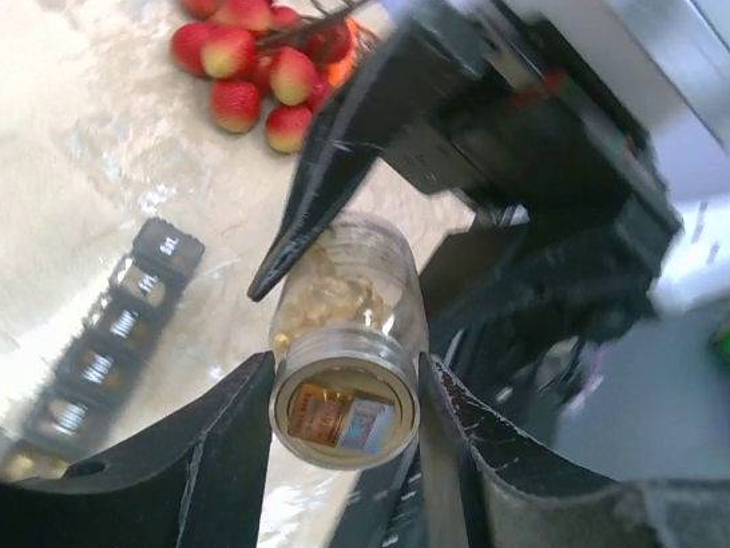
Compare the depth of point 376,219 and point 30,210; which is closer to the camera?
point 376,219
Using depth, how far is point 376,219 from point 12,175, in cm? A rough figure will do.
25
Please tell me the depth of point 538,238 as seen from the camera. Report lengths in cm. A rough figure will do.
17
From the camera, how far is point 384,453, in cm? A rough figure will do.
14
Is the camera more than 20cm away from point 12,175? Write 1 for yes and 0 for no.
1
How far is it from point 538,238 over to point 30,210, in cm? A rough figure will do.
30
